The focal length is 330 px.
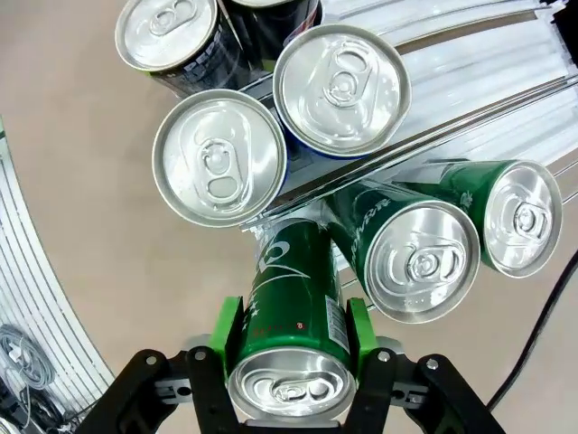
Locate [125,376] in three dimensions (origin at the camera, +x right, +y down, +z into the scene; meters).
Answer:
(-0.053, 0.049, 0.089)

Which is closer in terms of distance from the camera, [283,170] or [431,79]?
[283,170]

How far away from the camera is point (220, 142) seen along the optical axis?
114 mm

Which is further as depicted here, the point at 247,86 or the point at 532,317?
the point at 532,317

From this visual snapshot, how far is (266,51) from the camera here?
17.7 cm

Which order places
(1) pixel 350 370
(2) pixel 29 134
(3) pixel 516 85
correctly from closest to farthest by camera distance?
(1) pixel 350 370, (3) pixel 516 85, (2) pixel 29 134

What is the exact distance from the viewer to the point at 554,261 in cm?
26.1

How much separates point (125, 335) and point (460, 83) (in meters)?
0.393

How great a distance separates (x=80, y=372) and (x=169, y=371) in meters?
0.543

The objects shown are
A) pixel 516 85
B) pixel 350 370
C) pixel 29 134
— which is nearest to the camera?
pixel 350 370

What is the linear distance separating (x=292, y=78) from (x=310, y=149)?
0.090 ft

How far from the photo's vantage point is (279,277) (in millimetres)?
144

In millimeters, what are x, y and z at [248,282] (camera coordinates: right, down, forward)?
(-34, 48, 276)

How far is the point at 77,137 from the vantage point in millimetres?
257

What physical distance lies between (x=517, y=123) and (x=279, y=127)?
0.823 feet

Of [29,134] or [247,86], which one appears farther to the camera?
[29,134]

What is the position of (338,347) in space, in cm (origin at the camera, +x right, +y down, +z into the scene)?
(1.8, 4.3, 10.9)

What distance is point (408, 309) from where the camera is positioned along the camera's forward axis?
127mm

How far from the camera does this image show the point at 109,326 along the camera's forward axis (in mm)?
291

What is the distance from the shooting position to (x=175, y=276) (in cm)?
27.7

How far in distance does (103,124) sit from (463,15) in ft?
1.121

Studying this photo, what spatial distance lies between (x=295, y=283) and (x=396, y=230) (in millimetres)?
48

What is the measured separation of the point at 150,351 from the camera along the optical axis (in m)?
0.102
